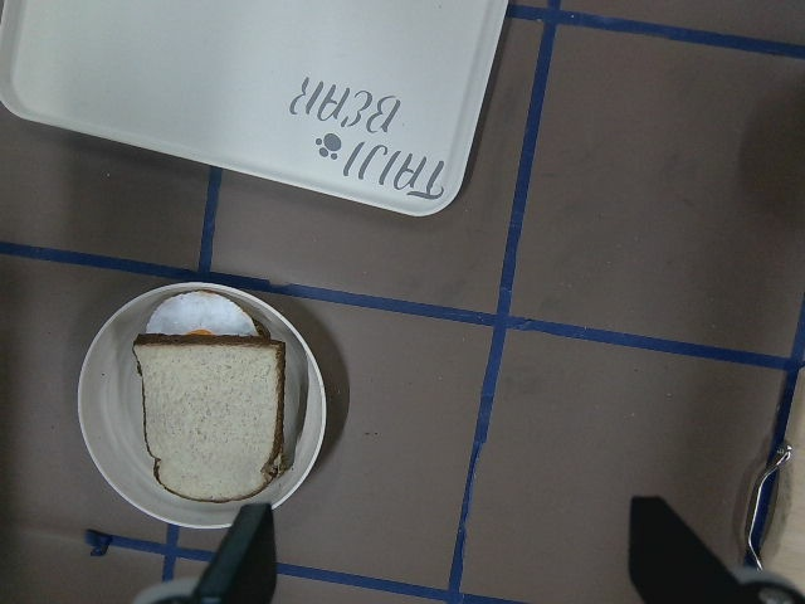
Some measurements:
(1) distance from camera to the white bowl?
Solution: 48.9 centimeters
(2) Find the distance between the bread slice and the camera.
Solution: 45.2 centimeters
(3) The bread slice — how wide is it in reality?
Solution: 10.7 centimeters
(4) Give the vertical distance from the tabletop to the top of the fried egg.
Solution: 2.4 centimeters
